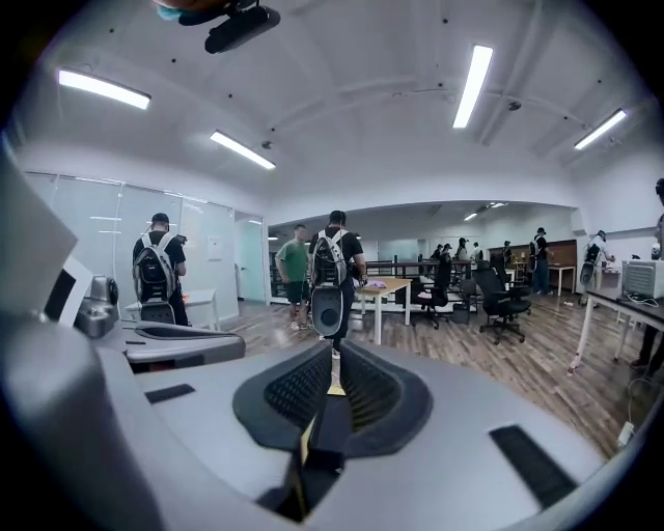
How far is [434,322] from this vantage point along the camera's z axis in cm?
223.5

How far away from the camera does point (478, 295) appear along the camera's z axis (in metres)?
2.208

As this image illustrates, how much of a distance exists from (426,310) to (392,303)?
3.123ft

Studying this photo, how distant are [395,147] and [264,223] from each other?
370.9 cm

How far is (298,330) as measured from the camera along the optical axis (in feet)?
8.008

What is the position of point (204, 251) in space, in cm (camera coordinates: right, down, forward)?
(-247.8, -24.1, 245.5)

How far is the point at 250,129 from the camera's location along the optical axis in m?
2.240

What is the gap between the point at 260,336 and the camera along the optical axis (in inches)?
85.82

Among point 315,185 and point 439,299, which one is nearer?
point 439,299

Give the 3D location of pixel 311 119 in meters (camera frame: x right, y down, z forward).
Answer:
(-0.455, -2.714, 2.308)

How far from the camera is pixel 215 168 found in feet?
8.270

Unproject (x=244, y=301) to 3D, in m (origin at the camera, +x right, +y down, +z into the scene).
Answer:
(-2.810, 1.139, 4.343)

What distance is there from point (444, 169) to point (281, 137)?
3.414 metres

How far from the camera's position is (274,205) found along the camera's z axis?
13.035ft

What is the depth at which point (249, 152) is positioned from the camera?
1969 mm

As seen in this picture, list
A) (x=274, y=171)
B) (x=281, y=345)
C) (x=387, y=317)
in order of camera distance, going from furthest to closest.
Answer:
1. (x=274, y=171)
2. (x=387, y=317)
3. (x=281, y=345)

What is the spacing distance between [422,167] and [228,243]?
4.350 meters

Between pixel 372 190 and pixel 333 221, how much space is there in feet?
6.497

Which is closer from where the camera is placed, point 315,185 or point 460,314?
point 460,314

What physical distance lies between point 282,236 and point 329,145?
12.445 ft

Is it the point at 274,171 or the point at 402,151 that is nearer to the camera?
the point at 402,151

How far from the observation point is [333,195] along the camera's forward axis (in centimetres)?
338.5

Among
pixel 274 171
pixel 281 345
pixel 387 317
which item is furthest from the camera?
pixel 274 171
